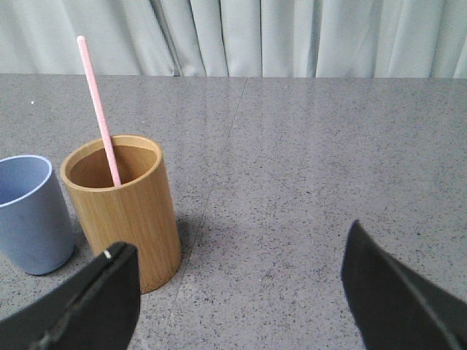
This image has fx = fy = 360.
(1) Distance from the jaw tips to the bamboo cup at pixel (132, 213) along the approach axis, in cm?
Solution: The forward distance from the fingertips along the gripper's pointing direction to the bamboo cup at pixel (132, 213) is 15.7 centimeters.
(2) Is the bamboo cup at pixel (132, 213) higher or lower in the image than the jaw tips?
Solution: The bamboo cup at pixel (132, 213) is higher in the image.
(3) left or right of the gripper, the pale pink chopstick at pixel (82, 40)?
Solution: To center on the pale pink chopstick at pixel (82, 40), the arm must translate left.
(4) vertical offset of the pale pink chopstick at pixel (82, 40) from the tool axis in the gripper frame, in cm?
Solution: The gripper's vertical error to the pale pink chopstick at pixel (82, 40), expressed in its own frame, is 6.3 centimeters up.
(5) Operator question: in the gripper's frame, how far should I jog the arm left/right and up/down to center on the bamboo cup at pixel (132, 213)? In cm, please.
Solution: To line the gripper up with the bamboo cup at pixel (132, 213) in its own frame, it should move 8.3 centimeters to the left and 6.4 centimeters down.
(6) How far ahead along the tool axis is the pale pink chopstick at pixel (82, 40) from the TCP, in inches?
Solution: Along where the gripper points, the separation between its tips and the pale pink chopstick at pixel (82, 40) is 9.1 inches.
